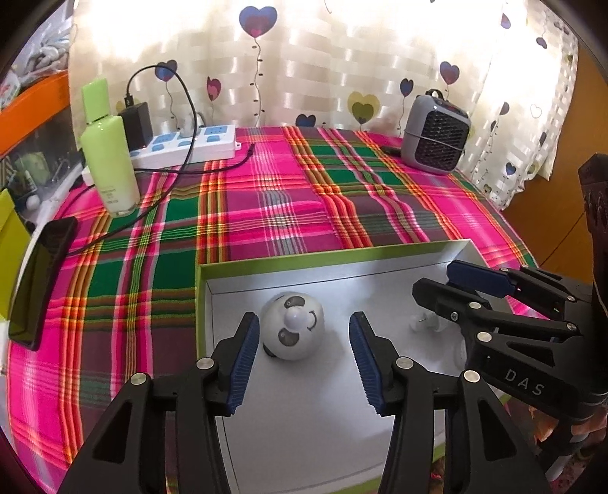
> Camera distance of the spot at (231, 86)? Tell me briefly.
31.6 cm, roughly.
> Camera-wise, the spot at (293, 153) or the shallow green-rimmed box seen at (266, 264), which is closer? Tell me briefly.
Should be the shallow green-rimmed box seen at (266, 264).
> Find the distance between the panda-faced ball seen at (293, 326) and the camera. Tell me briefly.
Roughly 13.4 cm from the viewpoint.
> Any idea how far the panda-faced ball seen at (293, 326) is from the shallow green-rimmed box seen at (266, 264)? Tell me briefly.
Around 4.3 cm.
